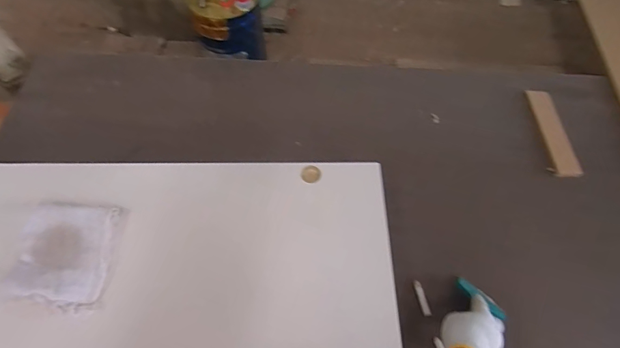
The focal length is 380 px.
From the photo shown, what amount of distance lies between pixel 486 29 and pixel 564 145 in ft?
3.793

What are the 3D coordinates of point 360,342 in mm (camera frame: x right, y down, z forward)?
(72, 241, 549)

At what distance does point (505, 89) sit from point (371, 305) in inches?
26.63

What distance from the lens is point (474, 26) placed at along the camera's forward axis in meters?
1.801

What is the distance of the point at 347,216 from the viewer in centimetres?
62.0

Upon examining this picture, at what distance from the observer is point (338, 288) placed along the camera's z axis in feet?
1.949

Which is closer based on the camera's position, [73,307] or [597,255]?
[73,307]

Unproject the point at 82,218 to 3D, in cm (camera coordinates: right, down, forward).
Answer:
(-34.3, 6.7, 58.0)

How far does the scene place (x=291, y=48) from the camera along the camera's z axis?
1.852 metres

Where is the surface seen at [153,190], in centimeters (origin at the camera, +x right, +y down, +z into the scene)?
(-25.6, 2.6, 62.9)

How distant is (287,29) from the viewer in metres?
1.835

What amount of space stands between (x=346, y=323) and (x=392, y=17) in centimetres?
167.8

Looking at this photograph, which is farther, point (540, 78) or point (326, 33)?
point (326, 33)

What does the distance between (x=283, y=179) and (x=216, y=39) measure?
2.975 ft

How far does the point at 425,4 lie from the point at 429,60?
0.318 meters

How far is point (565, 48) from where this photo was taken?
5.722 ft

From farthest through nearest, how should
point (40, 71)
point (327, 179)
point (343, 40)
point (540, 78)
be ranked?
point (343, 40), point (540, 78), point (40, 71), point (327, 179)

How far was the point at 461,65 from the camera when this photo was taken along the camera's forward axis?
170.0 cm

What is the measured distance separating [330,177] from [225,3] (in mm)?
1008

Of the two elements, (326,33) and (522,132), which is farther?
(326,33)

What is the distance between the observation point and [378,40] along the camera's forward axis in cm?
185.7

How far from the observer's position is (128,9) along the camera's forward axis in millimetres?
1670

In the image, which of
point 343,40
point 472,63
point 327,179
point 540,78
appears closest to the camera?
point 327,179
